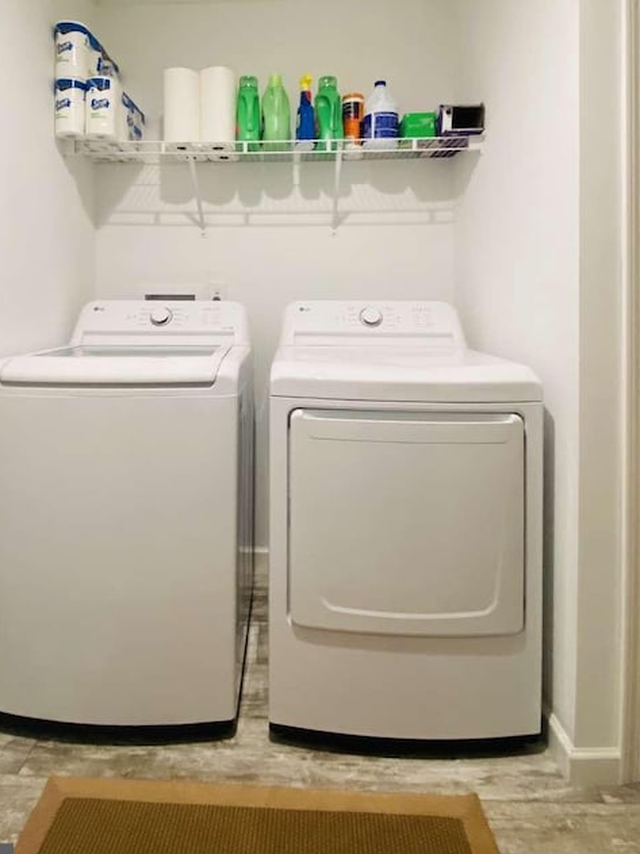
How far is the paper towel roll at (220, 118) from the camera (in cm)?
201.2
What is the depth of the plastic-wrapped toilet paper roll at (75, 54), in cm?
183.7
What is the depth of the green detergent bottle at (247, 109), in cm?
202.3
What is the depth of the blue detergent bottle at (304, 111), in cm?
204.3
